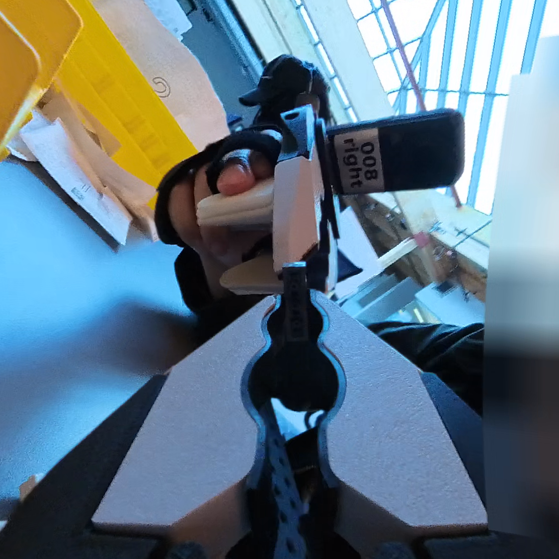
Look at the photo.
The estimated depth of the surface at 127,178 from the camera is 45.6 cm.
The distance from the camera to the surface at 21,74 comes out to 14.1 cm.
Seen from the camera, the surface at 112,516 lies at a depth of 6.2 cm.
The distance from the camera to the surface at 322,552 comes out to 29.3 cm.
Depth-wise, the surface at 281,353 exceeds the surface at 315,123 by 20.1 cm.
